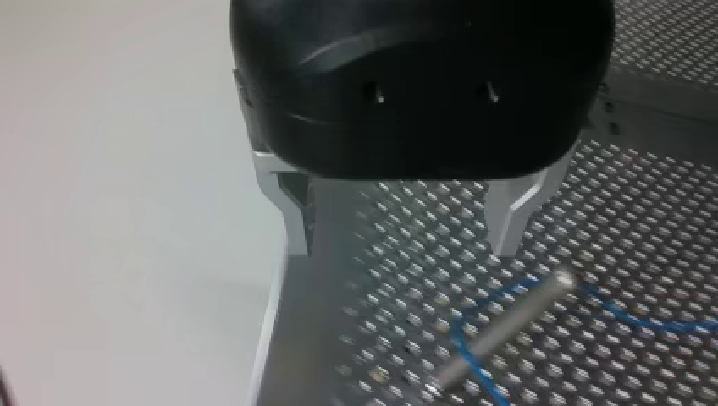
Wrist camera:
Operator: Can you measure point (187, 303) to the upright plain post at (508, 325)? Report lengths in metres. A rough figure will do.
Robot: ~0.20 m
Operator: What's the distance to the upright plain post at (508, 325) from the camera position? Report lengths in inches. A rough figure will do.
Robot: ~9 in
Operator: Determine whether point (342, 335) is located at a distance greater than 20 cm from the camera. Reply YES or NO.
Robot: YES
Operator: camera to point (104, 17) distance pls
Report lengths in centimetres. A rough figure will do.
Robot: ~45 cm
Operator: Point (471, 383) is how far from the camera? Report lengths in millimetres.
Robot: ~335 mm
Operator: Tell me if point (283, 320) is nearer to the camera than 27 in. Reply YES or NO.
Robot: YES
